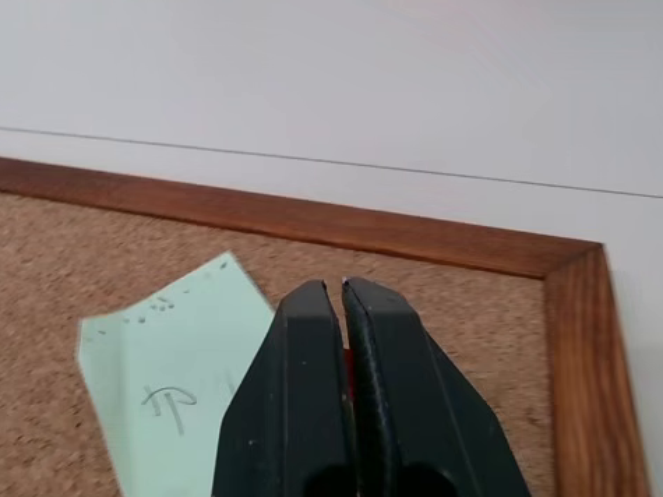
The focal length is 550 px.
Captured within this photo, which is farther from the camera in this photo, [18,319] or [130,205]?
[130,205]

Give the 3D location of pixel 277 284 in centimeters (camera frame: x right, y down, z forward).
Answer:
(-1.6, 1.0, 15.9)

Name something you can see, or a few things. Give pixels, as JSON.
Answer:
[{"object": "red pushpin", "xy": [348, 359]}]

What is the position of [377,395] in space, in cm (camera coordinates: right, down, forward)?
(0.6, 1.8, 6.9)

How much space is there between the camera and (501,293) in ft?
0.518

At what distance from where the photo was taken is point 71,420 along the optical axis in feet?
0.410

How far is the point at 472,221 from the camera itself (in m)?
0.197

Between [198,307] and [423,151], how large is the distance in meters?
0.120

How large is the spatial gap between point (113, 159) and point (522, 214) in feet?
0.524

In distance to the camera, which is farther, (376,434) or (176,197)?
(176,197)

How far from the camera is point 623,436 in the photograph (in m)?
0.124

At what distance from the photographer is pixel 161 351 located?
140 millimetres

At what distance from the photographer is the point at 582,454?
12.1cm

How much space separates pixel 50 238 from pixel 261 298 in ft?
0.246

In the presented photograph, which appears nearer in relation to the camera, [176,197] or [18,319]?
[18,319]

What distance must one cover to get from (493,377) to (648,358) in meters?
0.051

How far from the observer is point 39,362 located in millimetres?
136

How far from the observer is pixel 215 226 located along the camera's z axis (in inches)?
6.92
